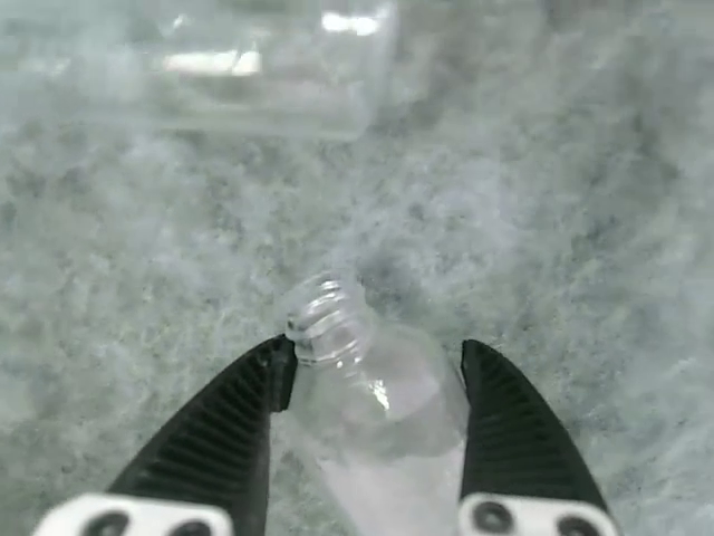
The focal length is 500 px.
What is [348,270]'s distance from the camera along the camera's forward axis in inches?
4.99

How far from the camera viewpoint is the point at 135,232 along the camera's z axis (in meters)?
0.116

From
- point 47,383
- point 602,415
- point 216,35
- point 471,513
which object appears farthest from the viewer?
point 602,415

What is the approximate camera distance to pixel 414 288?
0.131 m

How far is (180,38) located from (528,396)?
104 mm

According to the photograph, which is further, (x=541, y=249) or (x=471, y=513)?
(x=541, y=249)

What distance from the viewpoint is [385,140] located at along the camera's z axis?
11.7 cm

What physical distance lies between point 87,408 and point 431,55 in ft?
0.397

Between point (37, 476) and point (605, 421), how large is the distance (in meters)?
0.163

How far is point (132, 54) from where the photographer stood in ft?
0.342

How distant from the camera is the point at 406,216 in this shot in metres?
0.124

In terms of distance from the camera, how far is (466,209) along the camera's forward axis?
0.126m

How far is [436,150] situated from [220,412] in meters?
0.075

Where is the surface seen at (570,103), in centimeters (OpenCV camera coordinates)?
(4.8, -4.0, 12.1)

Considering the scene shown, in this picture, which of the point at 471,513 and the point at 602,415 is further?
the point at 602,415

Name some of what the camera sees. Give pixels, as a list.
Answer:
- capless clear bottle (368, 391)

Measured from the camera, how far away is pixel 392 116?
0.116 metres

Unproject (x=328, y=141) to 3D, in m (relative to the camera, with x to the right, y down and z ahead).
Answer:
(-0.009, -0.029, 0.116)
